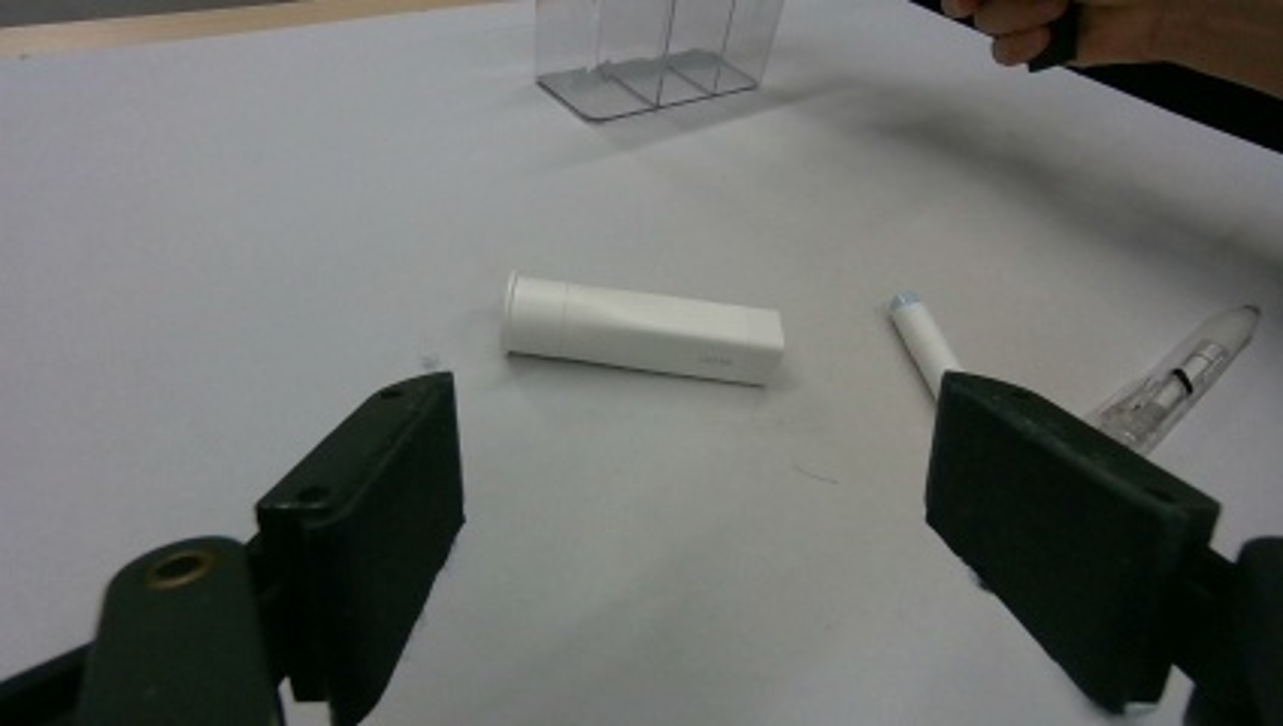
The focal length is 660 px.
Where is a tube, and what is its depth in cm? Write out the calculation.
Location: (646, 331)
Opposite edges: (504, 312), (783, 352)
Span in the image = √((783 - 504)² + (352 - 312)²) = 282 px
True span ≈ 8.7 cm
Depth = focal length · true span / span in the image = 660 · 8.7 / 282 = 20.4 cm
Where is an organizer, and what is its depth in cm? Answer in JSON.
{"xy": [658, 49], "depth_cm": 32.6}
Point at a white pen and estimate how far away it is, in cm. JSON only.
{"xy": [927, 340], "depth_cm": 23.2}
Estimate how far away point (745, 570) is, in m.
0.172
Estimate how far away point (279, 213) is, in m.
0.250
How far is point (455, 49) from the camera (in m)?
0.379
